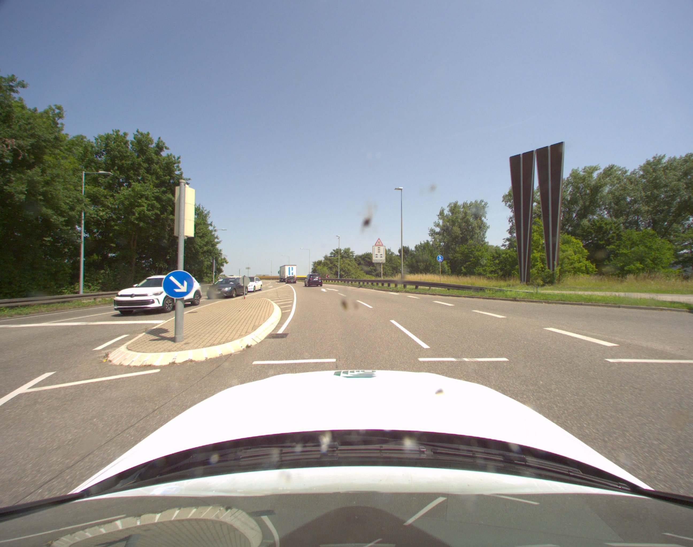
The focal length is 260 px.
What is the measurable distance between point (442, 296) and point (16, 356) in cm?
1459

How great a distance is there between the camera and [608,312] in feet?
26.6

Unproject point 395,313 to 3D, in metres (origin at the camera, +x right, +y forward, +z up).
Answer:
(1.55, 9.17, -1.45)

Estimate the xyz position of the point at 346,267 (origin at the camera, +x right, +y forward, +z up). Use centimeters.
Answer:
(-105, 5801, 99)

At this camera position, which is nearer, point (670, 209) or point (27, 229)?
point (27, 229)

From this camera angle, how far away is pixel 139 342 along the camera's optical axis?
557 centimetres

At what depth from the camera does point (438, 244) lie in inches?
2943

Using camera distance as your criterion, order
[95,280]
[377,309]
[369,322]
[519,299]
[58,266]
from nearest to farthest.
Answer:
[369,322], [377,309], [519,299], [58,266], [95,280]

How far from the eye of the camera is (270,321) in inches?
299

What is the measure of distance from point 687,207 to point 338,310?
7930cm

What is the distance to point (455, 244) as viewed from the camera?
7648cm

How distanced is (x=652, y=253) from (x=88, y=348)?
61.4 m

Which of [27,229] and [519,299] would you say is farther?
[27,229]

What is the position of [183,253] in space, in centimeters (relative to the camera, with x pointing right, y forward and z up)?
(-1676, 2583, 178)

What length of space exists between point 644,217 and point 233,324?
7875 centimetres

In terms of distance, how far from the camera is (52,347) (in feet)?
18.5

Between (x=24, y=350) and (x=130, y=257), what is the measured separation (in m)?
25.6

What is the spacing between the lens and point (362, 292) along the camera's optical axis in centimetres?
1918

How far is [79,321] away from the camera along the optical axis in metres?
9.46

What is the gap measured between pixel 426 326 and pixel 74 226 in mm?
19763

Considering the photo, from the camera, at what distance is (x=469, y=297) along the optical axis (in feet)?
42.8

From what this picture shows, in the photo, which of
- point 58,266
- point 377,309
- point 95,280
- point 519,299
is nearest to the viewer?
point 377,309

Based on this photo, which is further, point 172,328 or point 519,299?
point 519,299
